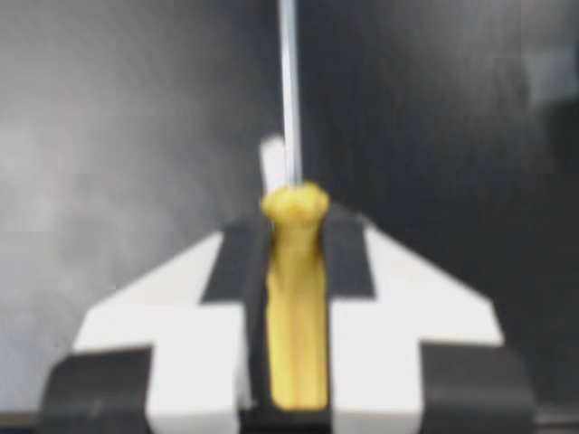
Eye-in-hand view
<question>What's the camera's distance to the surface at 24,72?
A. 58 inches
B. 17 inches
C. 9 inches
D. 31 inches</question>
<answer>C.</answer>
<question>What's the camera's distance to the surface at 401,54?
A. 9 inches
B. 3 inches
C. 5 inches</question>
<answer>A.</answer>
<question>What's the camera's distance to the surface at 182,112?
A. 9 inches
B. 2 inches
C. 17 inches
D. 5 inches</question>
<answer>A.</answer>
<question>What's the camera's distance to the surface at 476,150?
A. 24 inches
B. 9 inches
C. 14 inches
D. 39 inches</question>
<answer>B.</answer>
